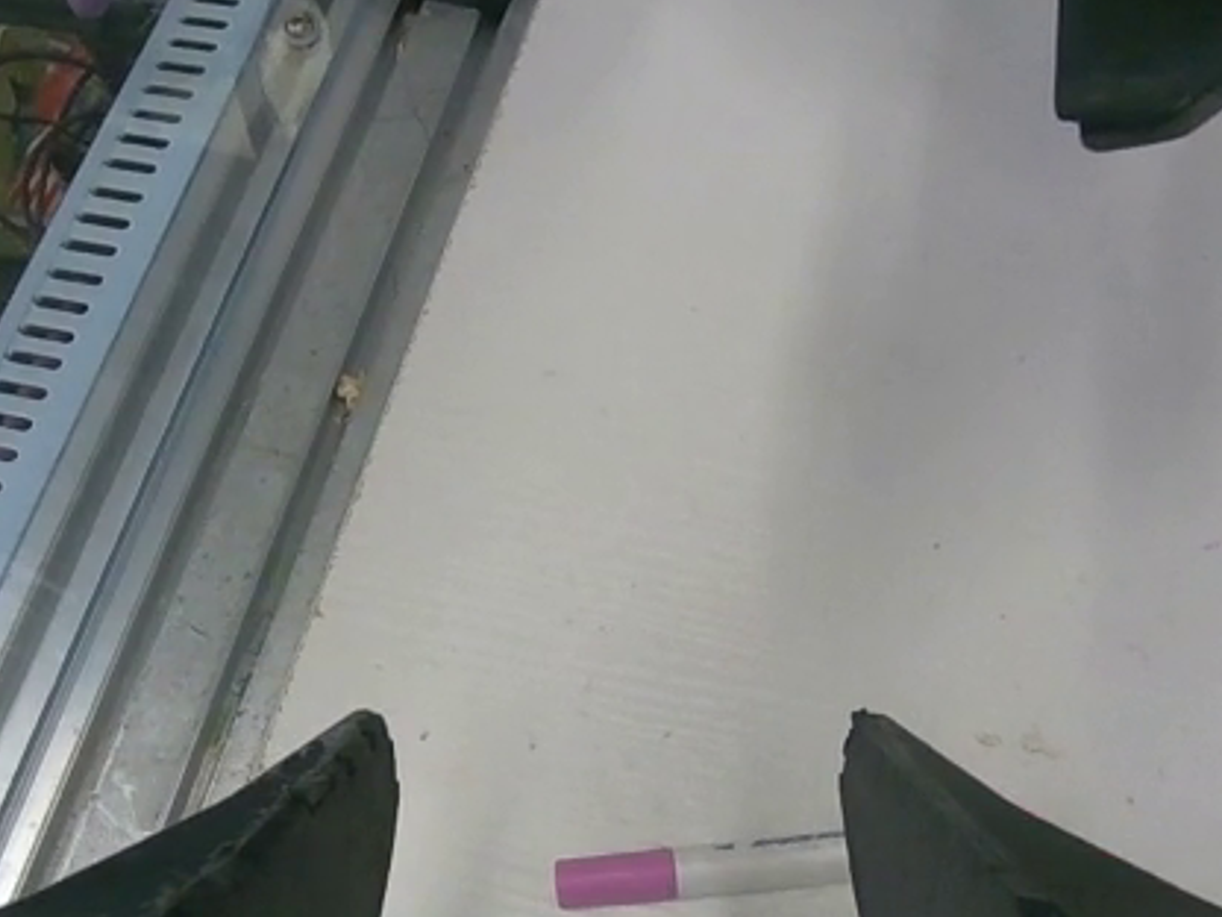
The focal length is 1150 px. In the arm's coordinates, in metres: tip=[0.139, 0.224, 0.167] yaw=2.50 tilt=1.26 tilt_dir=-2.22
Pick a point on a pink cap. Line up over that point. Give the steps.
Pink cap: pixel (597, 880)
Going straight down, the gripper lands at: (613, 894)
Offset right in the image ~ -0.004 m
Offset up in the image ~ 0.003 m
Image right, in the arm's axes = (cos(yaw), sin(yaw)) = (cos(2.50), sin(2.50)) = (-0.801, 0.598)
Image up, in the arm's axes = (-sin(yaw), cos(yaw)) = (-0.598, -0.801)
Move = offset right * image right + offset up * image up = -0.004 * (-0.801, 0.598) + 0.003 * (-0.598, -0.801) = (0.001, -0.005) m
Goal = tip + move = (0.139, 0.224) + (0.001, -0.005) = (0.140, 0.219) m
Distance to move = sqrt(0.001**2 + (-0.005)**2) = 0.005 m
Lined up to begin with (within 0.02 m)? 0.005 < 0.02, so yes
